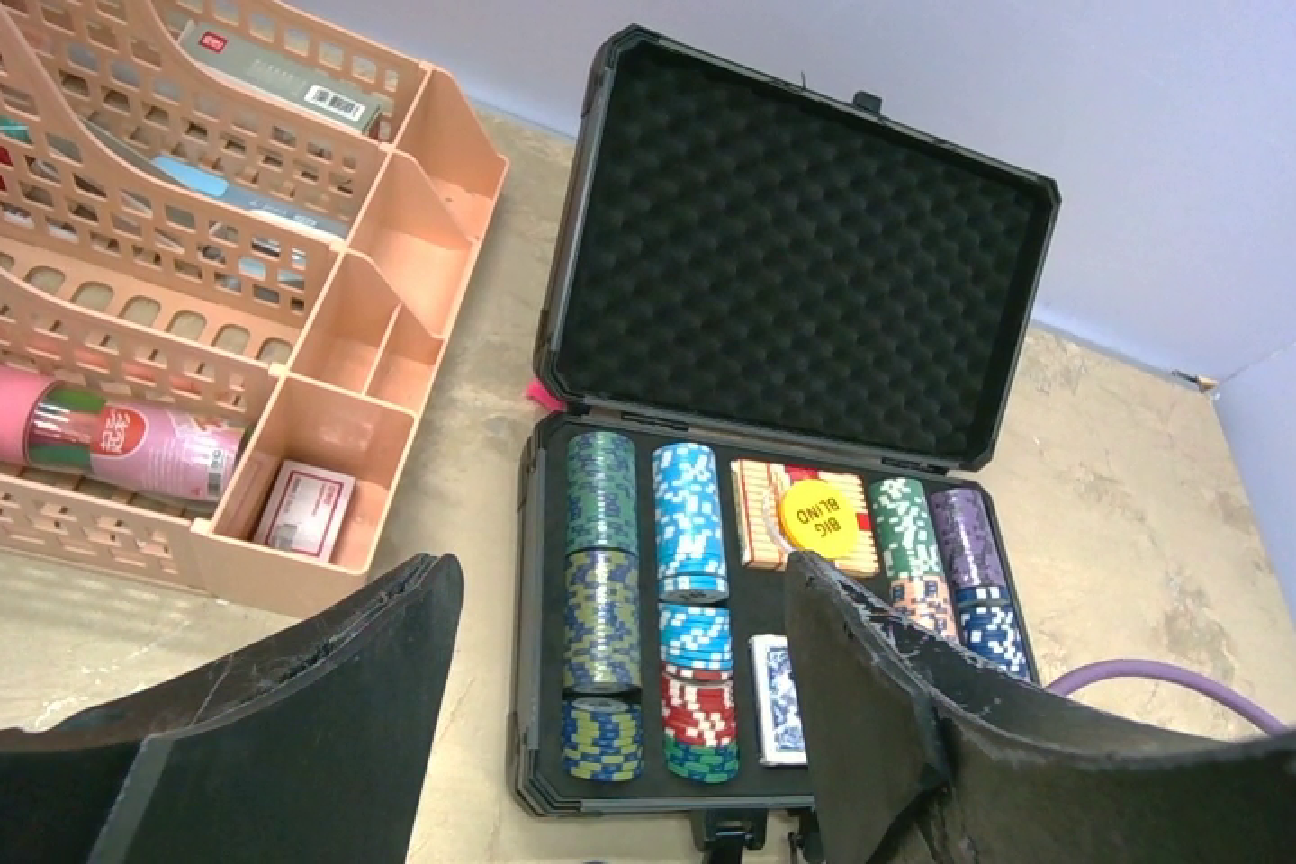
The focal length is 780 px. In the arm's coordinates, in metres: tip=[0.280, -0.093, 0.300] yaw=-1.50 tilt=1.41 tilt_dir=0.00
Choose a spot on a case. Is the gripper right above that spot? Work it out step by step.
Case: at (798, 260)
Going straight down, the gripper lands at: (410, 782)
Offset right in the picture ≈ 0.175 m
Offset up in the picture ≈ 0.303 m
Picture right, in the arm's axes = (cos(yaw), sin(yaw)) = (cos(-1.50), sin(-1.50)) = (0.071, -0.997)
Picture up, in the arm's axes = (-sin(yaw), cos(yaw)) = (0.997, 0.071)
Move = offset right · picture right + offset up · picture up = 0.175 · (0.071, -0.997) + 0.303 · (0.997, 0.071) = (0.315, -0.153) m
New position = tip + move = (0.280, -0.093) + (0.315, -0.153) = (0.595, -0.246) m
Distance to move = √(0.315² + (-0.153)²) = 0.350 m
Lined up (within 0.02 m)? 0.350 ≥ 0.02, so no
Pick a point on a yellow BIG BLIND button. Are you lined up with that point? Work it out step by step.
Yellow BIG BLIND button: at (819, 522)
Going straight down, the gripper lands at: (410, 782)
Offset right in the picture ≈ 0.196 m
Offset up in the picture ≈ 0.139 m
Picture right, in the arm's axes = (cos(yaw), sin(yaw)) = (cos(-1.50), sin(-1.50)) = (0.071, -0.997)
Picture up, in the arm's axes = (-sin(yaw), cos(yaw)) = (0.997, 0.071)
Move = offset right · picture right + offset up · picture up = 0.196 · (0.071, -0.997) + 0.139 · (0.997, 0.071) = (0.152, -0.186) m
New position = tip + move = (0.280, -0.093) + (0.152, -0.186) = (0.432, -0.279) m
Distance to move = √(0.152² + (-0.186)²) = 0.240 m
Lined up (within 0.02 m)? 0.240 ≥ 0.02, so no
